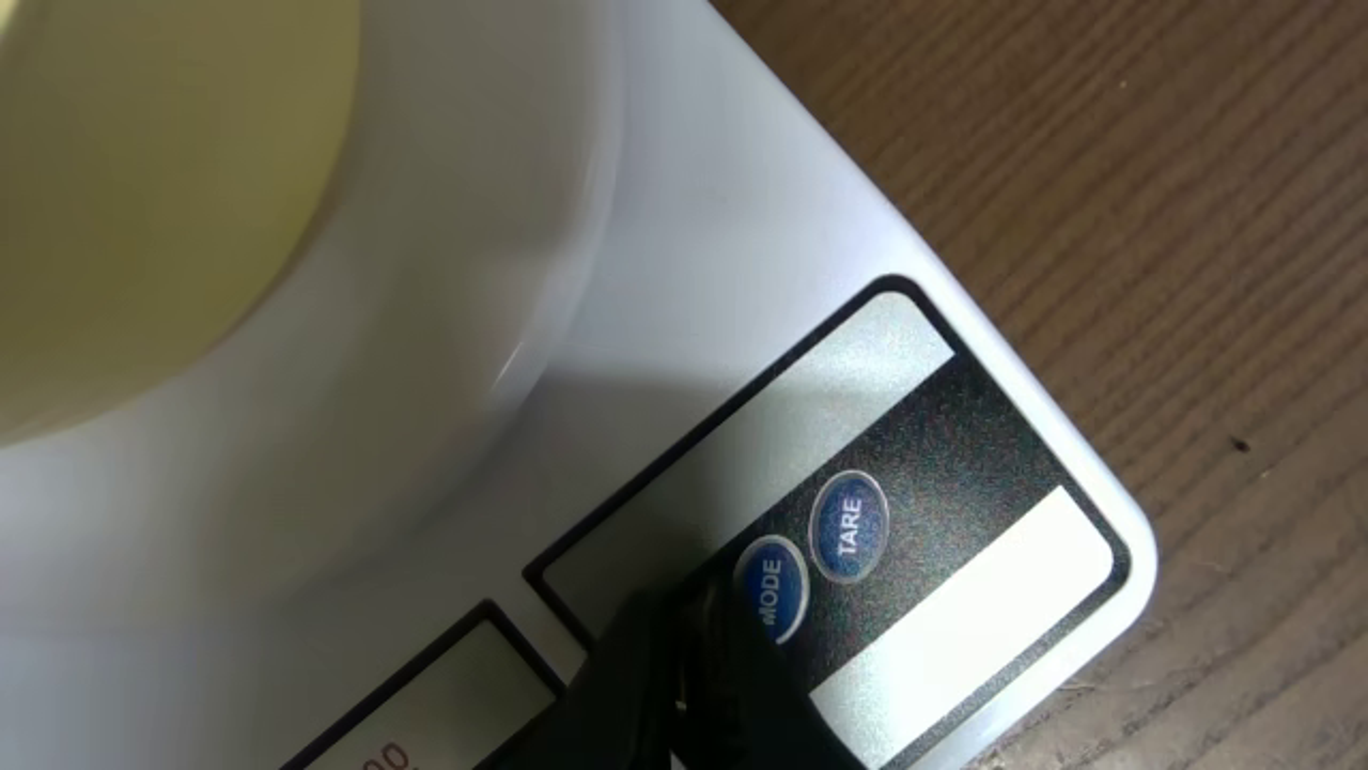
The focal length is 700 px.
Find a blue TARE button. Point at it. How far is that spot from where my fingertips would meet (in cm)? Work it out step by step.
Where the fingertips would meet: at (682, 629), depth ≈ 9.5 cm
Blue TARE button: at (851, 525), depth ≈ 9.7 cm
Forward = object depth - fingertip depth = 9.7 - 9.5 = 0.2 cm
Right of the fingertips ≈ 2.4 cm
Down from the fingertips ≈ -1.4 cm
Distance = √(forward² + right² + down²) = √(0.2² + 2.4² + (-1.4)²) = 2.8 cm
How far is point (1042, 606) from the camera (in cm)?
9.7
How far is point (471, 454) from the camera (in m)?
0.094
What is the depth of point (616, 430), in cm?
9.7
